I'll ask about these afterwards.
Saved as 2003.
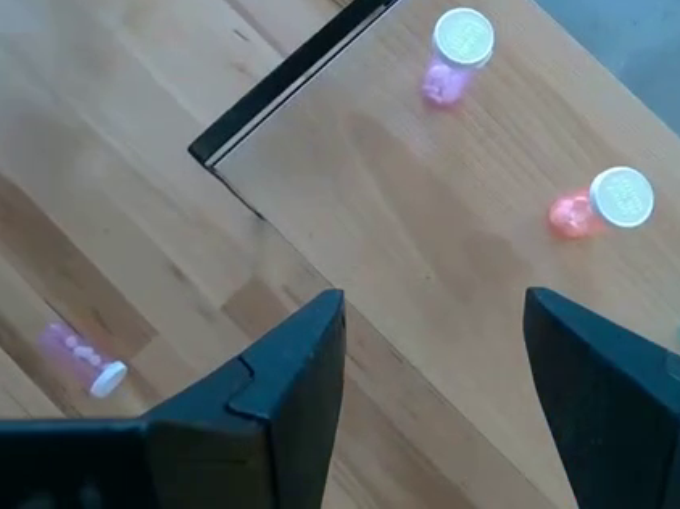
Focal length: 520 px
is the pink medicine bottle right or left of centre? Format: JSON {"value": "right"}
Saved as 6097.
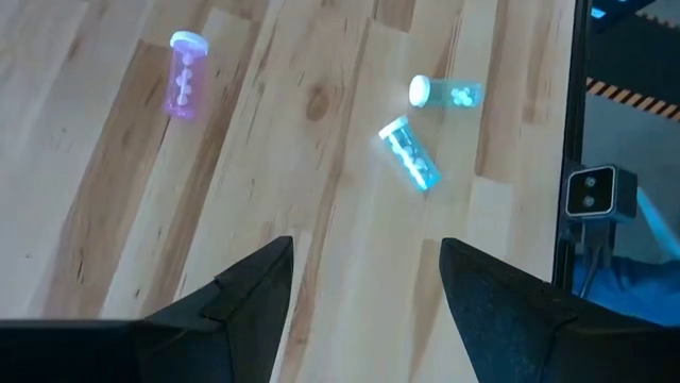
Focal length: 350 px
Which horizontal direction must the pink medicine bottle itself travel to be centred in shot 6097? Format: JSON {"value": "right"}
